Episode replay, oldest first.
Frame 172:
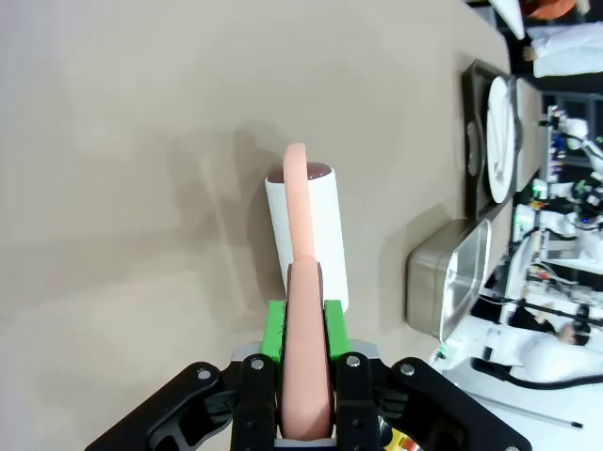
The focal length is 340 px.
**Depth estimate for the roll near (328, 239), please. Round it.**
roughly 19 cm

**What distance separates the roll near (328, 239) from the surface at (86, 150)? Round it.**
roughly 14 cm

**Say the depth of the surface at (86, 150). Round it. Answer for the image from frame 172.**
roughly 14 cm

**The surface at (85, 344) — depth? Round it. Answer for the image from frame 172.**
roughly 15 cm

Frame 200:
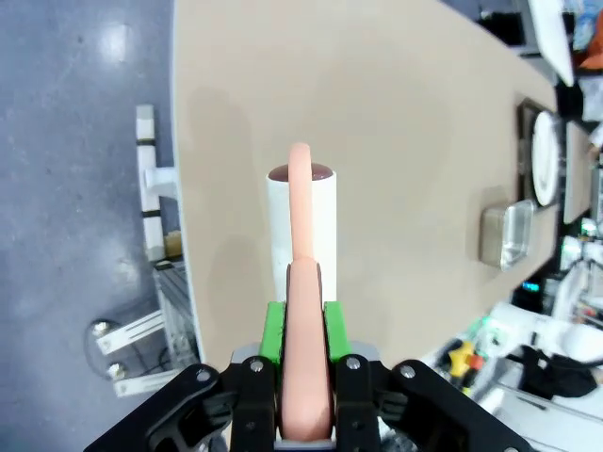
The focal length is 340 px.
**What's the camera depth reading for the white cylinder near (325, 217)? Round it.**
roughly 19 cm

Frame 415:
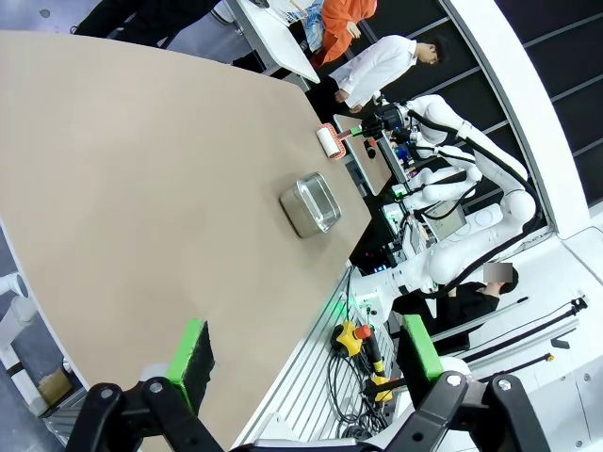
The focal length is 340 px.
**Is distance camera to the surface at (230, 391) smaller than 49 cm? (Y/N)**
Y

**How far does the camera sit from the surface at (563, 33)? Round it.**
roughly 309 cm

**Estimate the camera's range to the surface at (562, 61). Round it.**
roughly 327 cm

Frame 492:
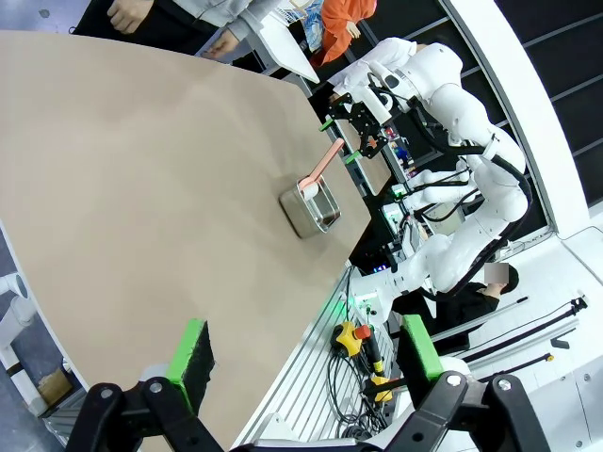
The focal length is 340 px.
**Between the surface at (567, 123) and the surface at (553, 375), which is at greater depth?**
the surface at (567, 123)

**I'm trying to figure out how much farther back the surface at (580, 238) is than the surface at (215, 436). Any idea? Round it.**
roughly 338 cm

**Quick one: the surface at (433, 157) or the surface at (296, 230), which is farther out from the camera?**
the surface at (433, 157)

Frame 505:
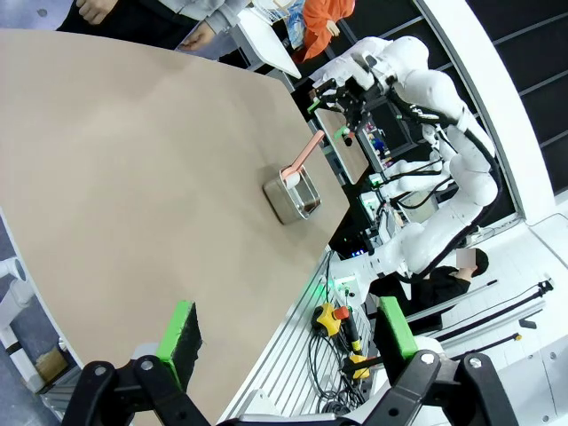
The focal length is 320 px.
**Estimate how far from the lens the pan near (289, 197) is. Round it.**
roughly 68 cm

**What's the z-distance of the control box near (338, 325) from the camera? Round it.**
roughly 94 cm

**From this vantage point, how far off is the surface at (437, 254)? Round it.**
roughly 100 cm

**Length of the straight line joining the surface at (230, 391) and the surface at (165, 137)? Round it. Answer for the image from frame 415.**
roughly 37 cm

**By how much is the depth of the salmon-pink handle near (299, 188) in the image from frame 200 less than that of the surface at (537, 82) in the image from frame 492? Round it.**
337 cm

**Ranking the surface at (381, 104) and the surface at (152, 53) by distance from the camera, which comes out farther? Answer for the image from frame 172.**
the surface at (381, 104)

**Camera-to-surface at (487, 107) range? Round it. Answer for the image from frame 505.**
roughly 379 cm

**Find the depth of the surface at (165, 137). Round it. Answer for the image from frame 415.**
roughly 48 cm

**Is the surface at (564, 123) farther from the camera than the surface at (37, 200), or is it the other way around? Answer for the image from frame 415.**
the surface at (564, 123)

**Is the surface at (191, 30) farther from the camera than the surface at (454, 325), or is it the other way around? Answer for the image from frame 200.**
the surface at (454, 325)

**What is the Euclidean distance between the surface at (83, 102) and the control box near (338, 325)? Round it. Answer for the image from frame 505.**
roughly 87 cm

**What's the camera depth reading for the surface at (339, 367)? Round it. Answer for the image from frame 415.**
roughly 90 cm

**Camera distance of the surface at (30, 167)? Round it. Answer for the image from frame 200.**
roughly 76 cm

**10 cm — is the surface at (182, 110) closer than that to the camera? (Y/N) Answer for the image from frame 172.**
N

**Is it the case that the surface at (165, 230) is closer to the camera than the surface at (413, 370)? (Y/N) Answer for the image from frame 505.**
N

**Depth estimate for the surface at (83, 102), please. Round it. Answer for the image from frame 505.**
roughly 36 cm

